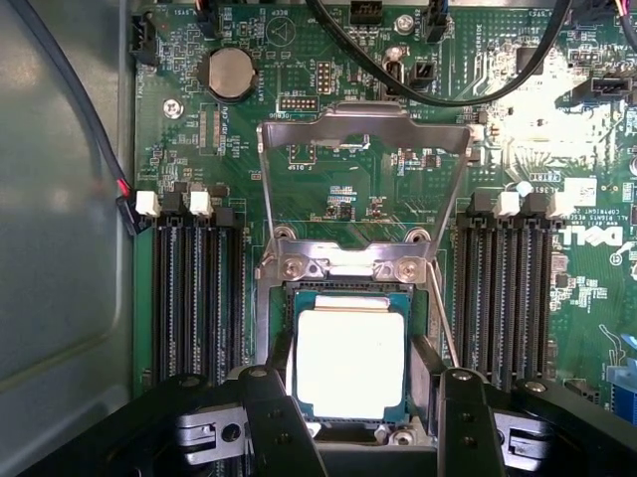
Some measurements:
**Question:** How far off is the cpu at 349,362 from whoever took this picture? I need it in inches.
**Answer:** Somewhere near 6.0 in.

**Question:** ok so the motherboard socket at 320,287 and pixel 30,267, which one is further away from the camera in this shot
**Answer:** The motherboard socket at 320,287.

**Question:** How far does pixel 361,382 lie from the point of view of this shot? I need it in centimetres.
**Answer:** Somewhere near 15.3 cm.

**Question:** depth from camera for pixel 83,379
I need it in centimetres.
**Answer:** Looks like 13.8 cm.

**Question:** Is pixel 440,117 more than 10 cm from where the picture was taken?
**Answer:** Yes.

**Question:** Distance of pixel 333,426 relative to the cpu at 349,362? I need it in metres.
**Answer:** About 0.032 m.

